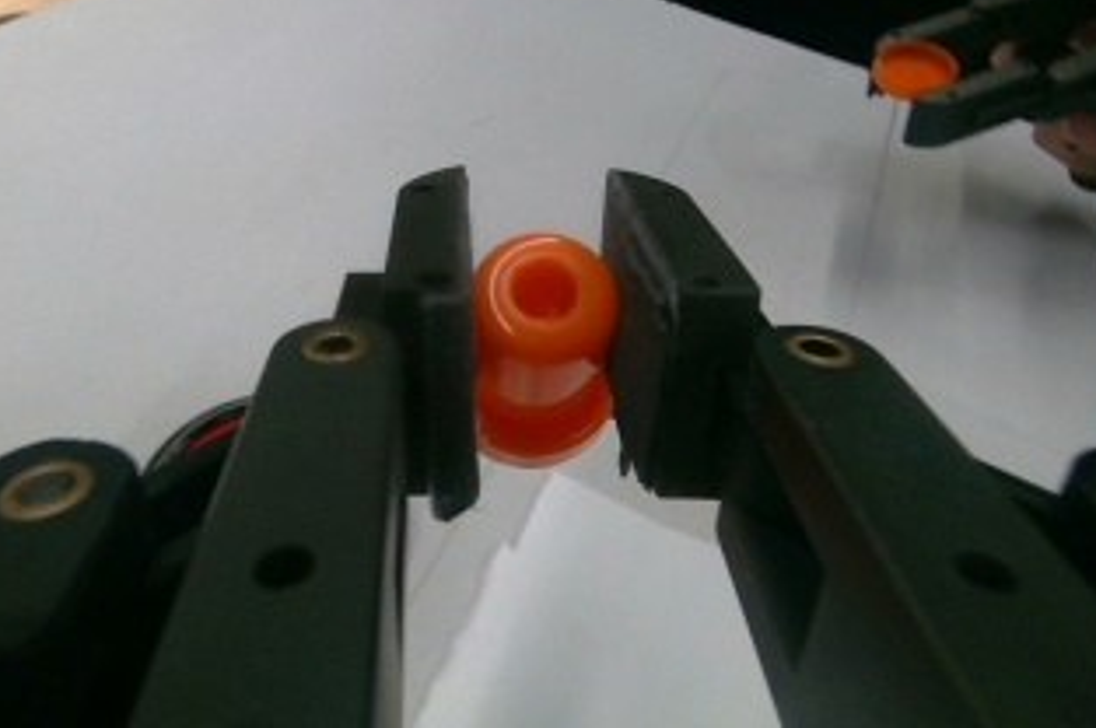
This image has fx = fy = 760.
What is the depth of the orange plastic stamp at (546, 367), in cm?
10.0
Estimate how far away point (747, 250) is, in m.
0.314
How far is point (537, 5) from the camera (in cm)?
44.0
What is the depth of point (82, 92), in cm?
31.9
